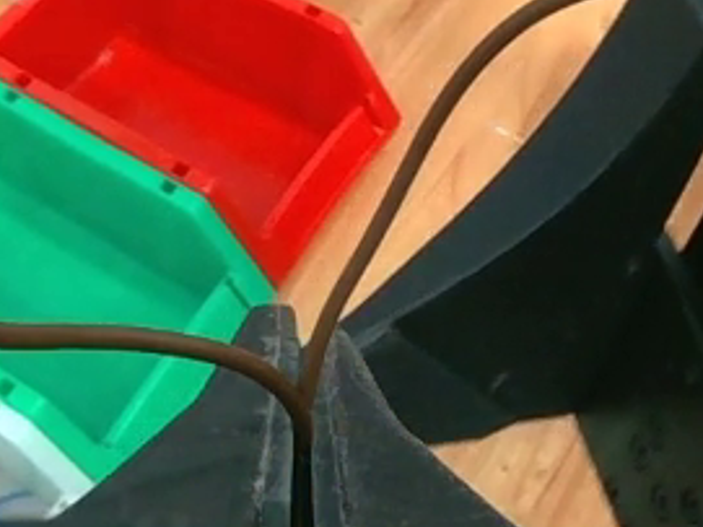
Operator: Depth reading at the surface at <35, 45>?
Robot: 21.6 inches
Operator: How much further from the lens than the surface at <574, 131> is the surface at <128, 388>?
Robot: 14.0 inches
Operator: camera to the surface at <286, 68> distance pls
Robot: 22.8 inches
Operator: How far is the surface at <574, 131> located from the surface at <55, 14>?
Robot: 17.2 inches
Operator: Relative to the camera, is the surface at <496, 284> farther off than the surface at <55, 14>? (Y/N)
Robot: N
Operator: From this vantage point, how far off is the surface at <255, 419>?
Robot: 4.1 inches
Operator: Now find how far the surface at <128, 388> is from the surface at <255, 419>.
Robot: 17.2 inches
